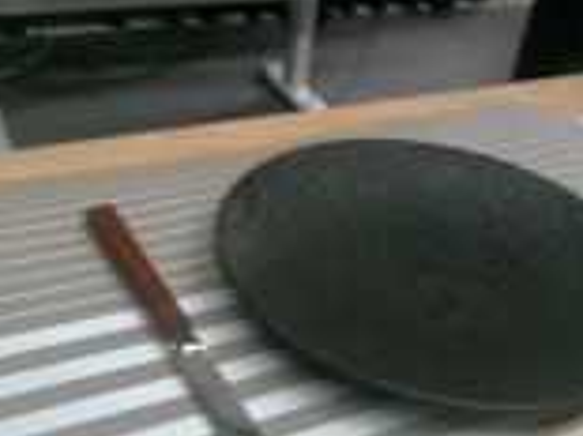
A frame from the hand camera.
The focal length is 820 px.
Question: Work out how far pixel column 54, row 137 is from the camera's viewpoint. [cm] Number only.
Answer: 175.1

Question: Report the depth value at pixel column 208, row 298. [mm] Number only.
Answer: 366

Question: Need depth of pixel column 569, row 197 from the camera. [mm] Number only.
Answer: 442

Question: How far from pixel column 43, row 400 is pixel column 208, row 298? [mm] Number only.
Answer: 90

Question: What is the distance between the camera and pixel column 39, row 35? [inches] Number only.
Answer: 84.5

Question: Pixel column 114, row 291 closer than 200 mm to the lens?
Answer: No

